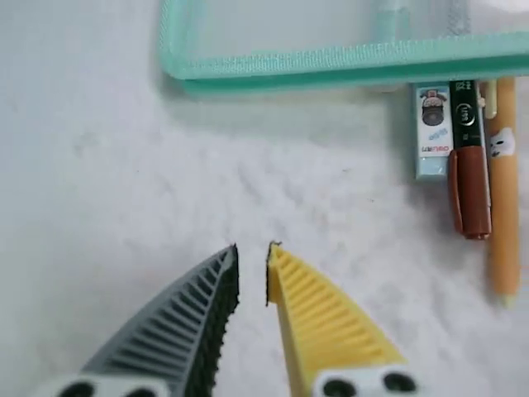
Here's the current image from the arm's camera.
<question>Estimate the physical length of the white eraser-like block located at column 431, row 131 from the picture.</question>
<answer>It's 0.046 m long.</answer>
<question>What distance separates the white eraser-like block located at column 431, row 131 from the camera?</question>
<answer>Looks like 0.177 m.</answer>
<question>Between the white eraser-like block located at column 431, row 131 and the yellow pen located at column 504, row 206, how far is it?</question>
<answer>Around 0.047 m, point to point.</answer>
<question>Give me the range from the camera to the brown-capped marker located at column 469, row 181.</question>
<answer>I'd say 0.164 m.</answer>
